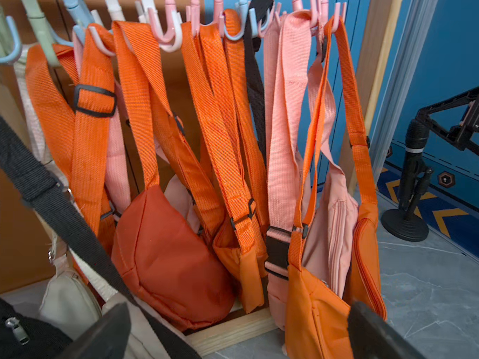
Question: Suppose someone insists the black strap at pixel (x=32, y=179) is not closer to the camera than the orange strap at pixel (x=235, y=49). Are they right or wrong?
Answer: wrong

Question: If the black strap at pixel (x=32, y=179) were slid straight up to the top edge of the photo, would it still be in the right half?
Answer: no

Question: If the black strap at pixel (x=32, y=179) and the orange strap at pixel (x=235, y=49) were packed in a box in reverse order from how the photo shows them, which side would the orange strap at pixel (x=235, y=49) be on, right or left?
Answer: left

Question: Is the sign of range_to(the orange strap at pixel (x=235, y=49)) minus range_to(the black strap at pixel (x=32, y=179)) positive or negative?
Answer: positive

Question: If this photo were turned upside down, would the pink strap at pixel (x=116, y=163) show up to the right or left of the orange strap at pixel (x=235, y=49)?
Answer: right

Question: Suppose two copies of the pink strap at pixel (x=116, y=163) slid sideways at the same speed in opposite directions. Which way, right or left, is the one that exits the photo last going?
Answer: right

